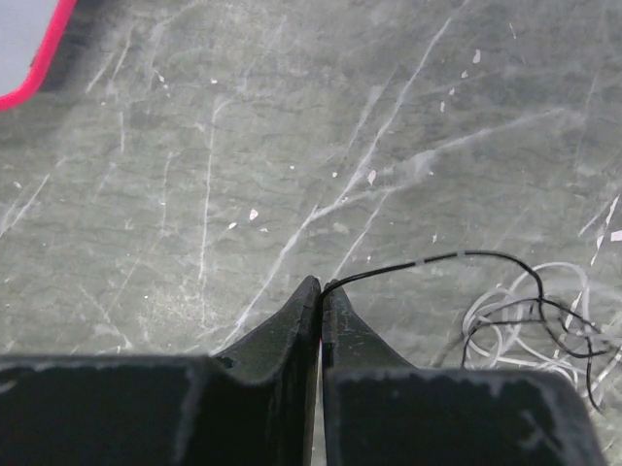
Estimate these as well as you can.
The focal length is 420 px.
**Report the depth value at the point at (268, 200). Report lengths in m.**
0.230

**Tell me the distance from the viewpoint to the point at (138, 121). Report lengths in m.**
0.226

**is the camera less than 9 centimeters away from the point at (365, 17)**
no

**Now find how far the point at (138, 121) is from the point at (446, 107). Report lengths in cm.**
16.2

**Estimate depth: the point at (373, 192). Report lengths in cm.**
22.7

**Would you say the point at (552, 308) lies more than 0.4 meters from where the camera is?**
no

